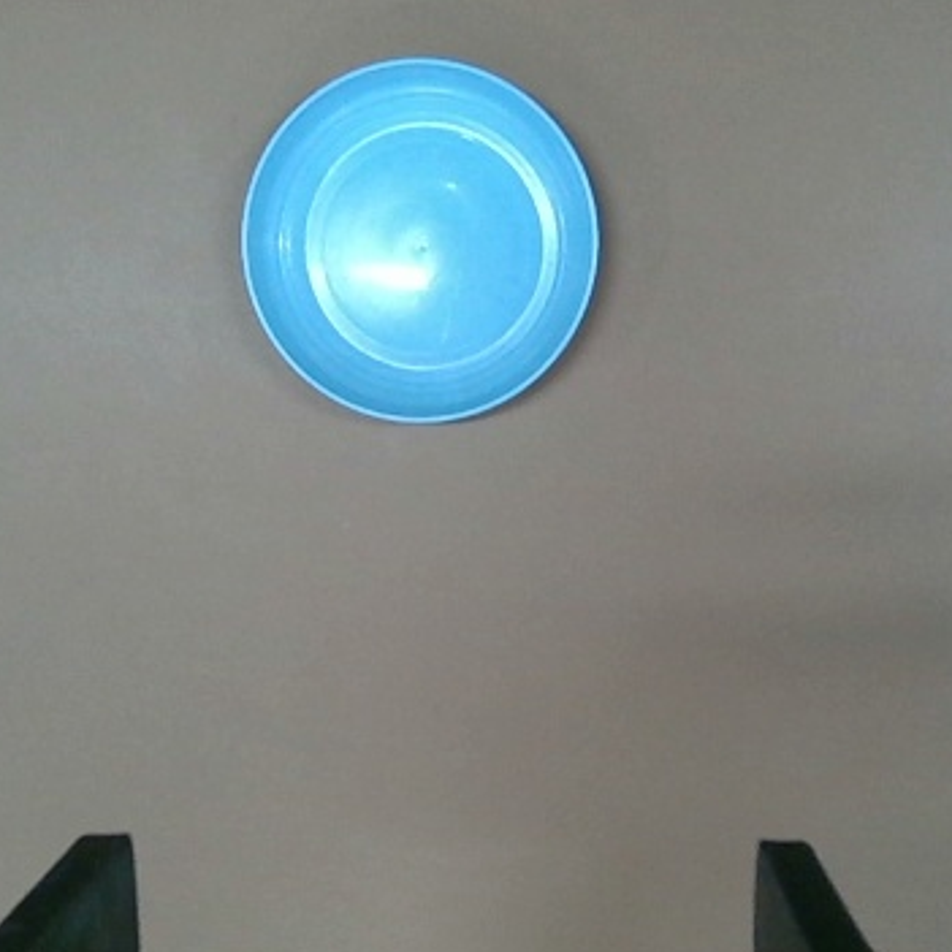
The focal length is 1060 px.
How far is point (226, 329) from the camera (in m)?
0.62
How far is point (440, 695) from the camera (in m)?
0.64
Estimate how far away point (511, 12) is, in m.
0.59
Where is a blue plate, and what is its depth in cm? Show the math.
Pixel: (421, 218)
Edge pixels: (420, 61), (420, 421)
Span in the image = 421 − 61 = 360 px
True span ≈ 19.8 cm
Depth = focal length × true span / span in the image = 1060 × 19.8 / 360 = 58.3 cm
